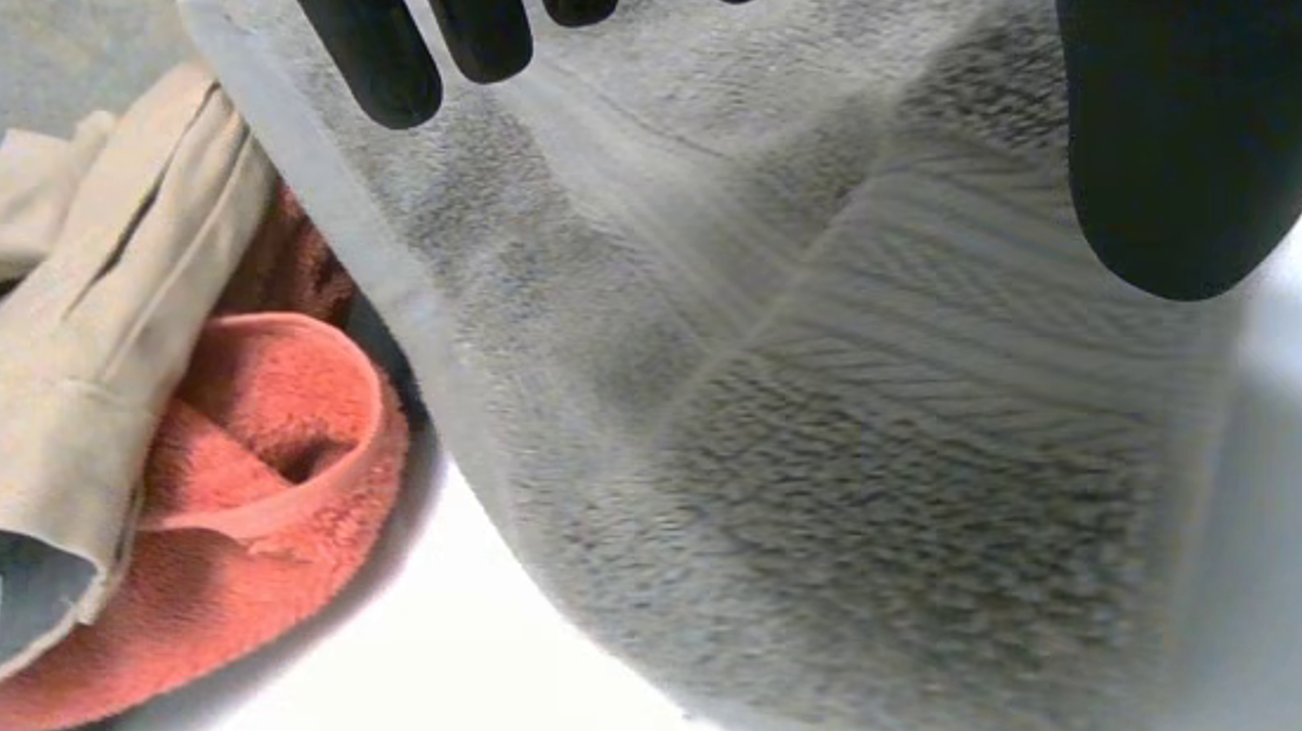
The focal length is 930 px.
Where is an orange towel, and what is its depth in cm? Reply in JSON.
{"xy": [277, 458], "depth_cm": 24.6}
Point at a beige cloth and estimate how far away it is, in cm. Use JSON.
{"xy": [126, 222], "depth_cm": 26.3}
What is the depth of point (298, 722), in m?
0.224
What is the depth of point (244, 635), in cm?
22.5
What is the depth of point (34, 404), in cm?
21.0
